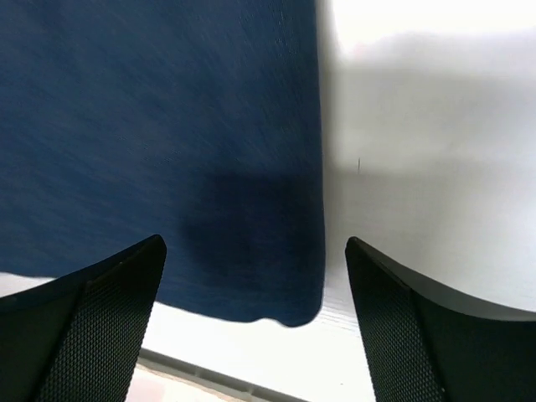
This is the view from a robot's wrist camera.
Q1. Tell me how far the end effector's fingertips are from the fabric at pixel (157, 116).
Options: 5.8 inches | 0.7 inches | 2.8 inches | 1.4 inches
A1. 2.8 inches

